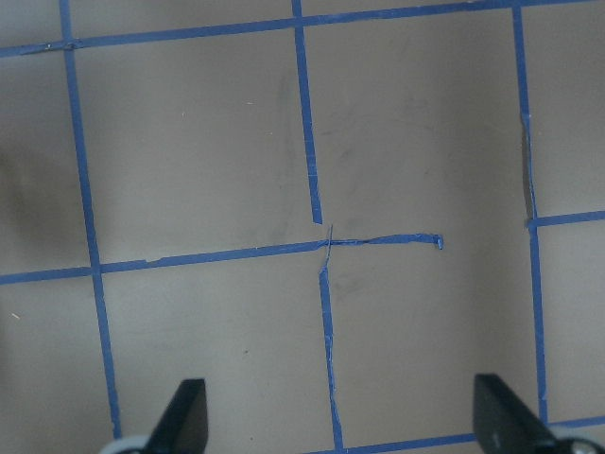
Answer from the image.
Roughly how far is the surface at (414, 88) from the surface at (20, 78) in the actual scene? About 41.6cm.
Roughly how far is the surface at (302, 98) from the surface at (158, 355) in the actual scene? About 32.0cm.
Roughly how far is the surface at (181, 189) from the surface at (422, 378) in the actual scene? About 33.9cm.
How far into the scene is the surface at (158, 355), counting from the camera? About 48.3cm from the camera.
How far from the camera would you say the surface at (422, 378) is? Roughly 49.4cm.
Tell me the distance between the camera and the surface at (414, 88). It's about 47.0cm away.
Camera distance of the surface at (20, 78)? Around 45.7cm.
Say the depth of the surface at (302, 98). Somewhere near 46.8cm.
